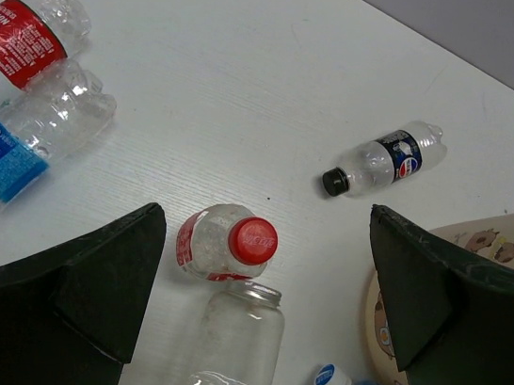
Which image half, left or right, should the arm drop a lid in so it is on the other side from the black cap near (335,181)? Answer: Left
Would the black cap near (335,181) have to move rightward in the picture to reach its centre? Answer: No
